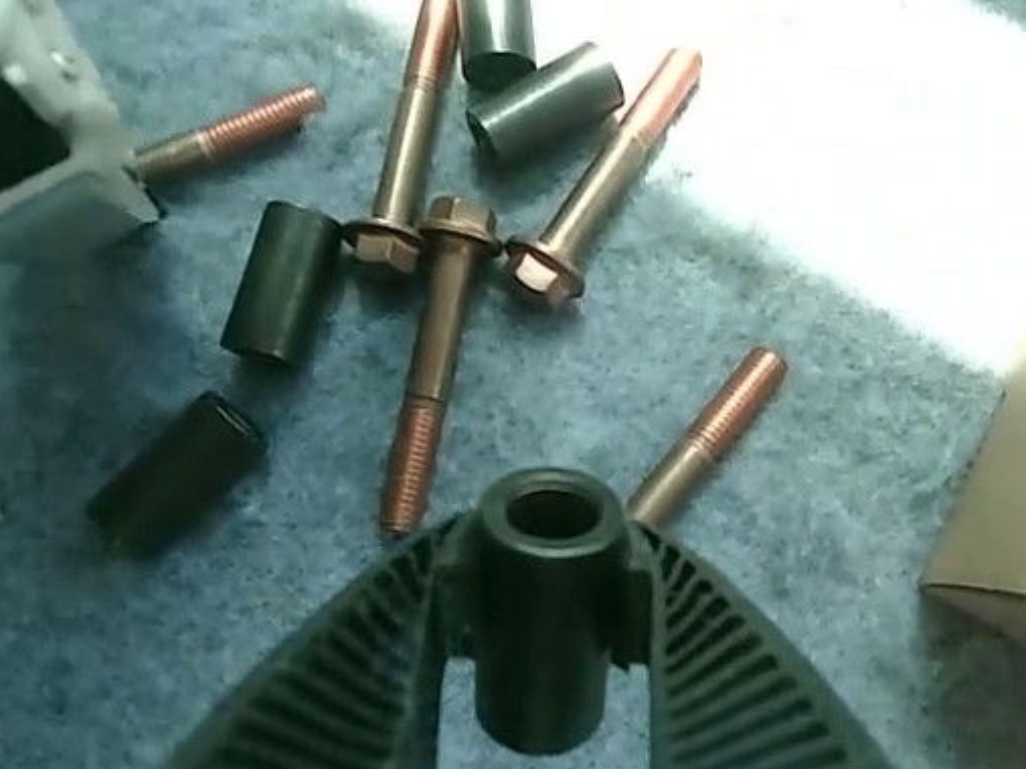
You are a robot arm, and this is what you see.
Query: In the real world, how wide is the short black cylindrical sleeve (cm)?
Result: 1.8 centimetres
Query: Tell me the actual length of the short black cylindrical sleeve.
[A] 12.6 centimetres [B] 5.7 centimetres [C] 3.8 centimetres [D] 8.5 centimetres
Result: C
Query: What's the distance from my viewpoint to the short black cylindrical sleeve?
[A] 24.5 centimetres [B] 11.5 centimetres
Result: B
